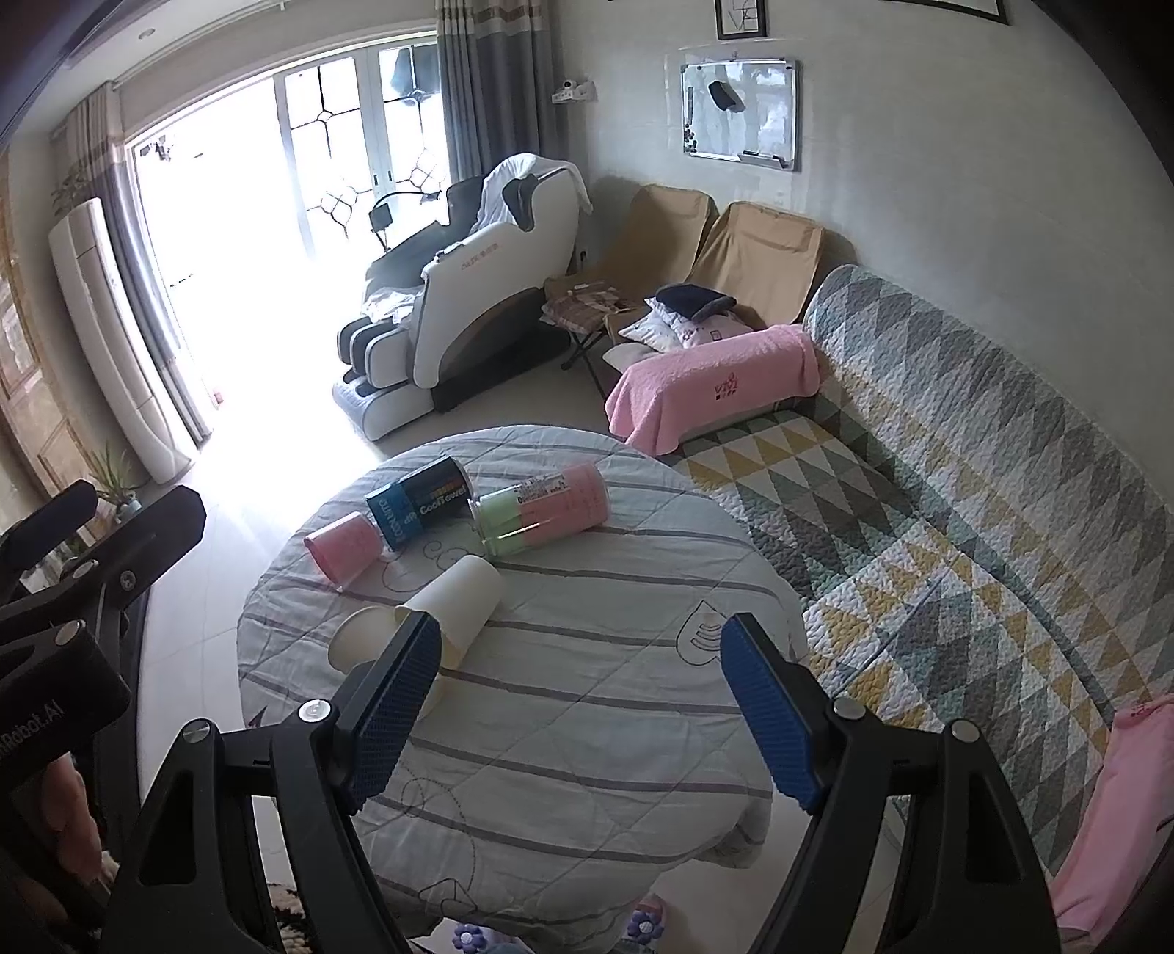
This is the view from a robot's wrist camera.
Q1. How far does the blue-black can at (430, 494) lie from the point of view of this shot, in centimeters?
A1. 46.0cm.

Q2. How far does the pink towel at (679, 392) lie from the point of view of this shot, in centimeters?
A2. 98.2cm.

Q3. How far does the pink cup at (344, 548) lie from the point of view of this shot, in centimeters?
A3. 41.3cm.

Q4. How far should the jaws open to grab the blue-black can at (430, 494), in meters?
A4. 0.060m.

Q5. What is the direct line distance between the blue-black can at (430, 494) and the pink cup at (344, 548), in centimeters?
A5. 10.8cm.

